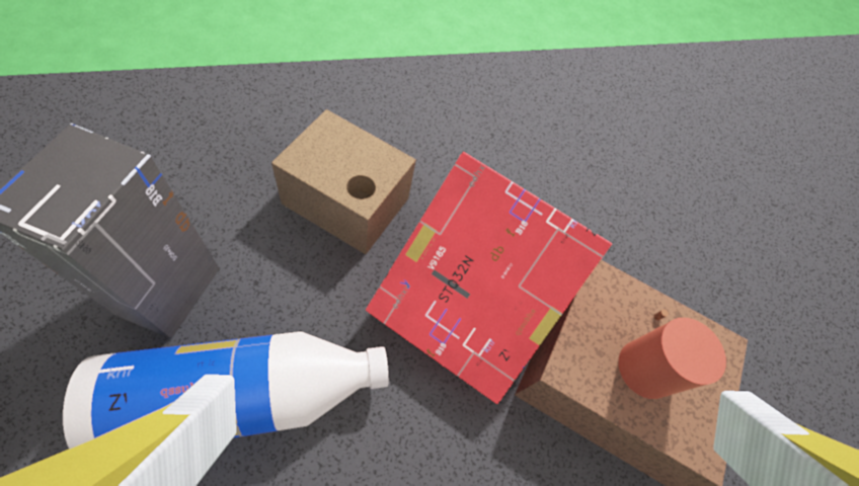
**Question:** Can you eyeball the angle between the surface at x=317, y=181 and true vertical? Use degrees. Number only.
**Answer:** 89

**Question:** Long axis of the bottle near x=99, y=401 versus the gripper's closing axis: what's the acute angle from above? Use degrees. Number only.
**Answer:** 11

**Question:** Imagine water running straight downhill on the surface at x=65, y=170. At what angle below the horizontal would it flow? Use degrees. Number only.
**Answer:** 0

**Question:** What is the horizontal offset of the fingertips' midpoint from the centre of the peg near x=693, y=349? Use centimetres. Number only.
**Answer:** 20.5

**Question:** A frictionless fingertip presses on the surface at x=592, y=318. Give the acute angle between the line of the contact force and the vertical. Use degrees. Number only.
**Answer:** 0

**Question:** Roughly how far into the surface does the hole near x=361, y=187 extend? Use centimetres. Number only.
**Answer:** 2.6

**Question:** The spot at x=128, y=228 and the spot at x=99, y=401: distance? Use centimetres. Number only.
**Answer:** 11.1

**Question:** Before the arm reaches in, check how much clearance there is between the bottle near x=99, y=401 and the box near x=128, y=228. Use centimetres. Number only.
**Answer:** 1.9

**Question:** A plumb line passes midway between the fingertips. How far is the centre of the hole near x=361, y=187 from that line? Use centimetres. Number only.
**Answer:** 21.6

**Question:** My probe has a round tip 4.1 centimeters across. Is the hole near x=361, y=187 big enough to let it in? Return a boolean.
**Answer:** false

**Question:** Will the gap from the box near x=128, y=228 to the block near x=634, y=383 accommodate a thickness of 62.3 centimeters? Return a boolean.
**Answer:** false

